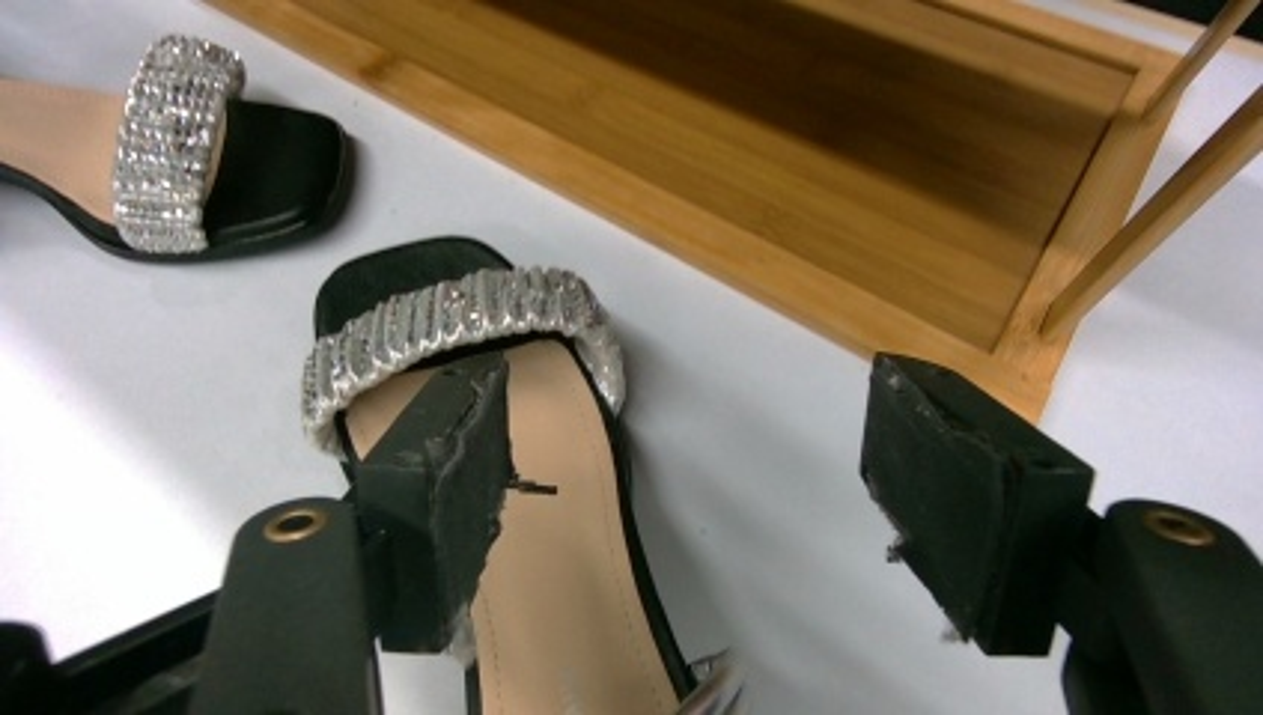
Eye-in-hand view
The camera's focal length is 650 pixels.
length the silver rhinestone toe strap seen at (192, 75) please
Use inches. Somewhere around 3.5 inches.
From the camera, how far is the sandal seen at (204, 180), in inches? Approximately 9.6 inches.
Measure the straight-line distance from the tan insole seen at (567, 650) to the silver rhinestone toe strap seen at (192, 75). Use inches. Just about 10.1 inches.
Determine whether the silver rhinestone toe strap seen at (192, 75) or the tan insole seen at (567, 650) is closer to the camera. The nearer one is the tan insole.
